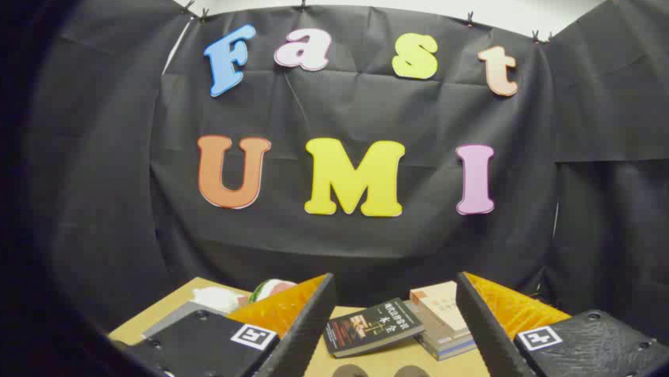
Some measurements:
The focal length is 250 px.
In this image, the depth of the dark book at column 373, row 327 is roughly 23 inches.
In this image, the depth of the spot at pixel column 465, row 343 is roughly 18 inches.
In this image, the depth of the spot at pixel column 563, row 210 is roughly 29 inches.
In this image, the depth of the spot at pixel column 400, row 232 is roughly 35 inches.
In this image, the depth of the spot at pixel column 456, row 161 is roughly 34 inches.
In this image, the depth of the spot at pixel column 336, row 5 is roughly 35 inches.
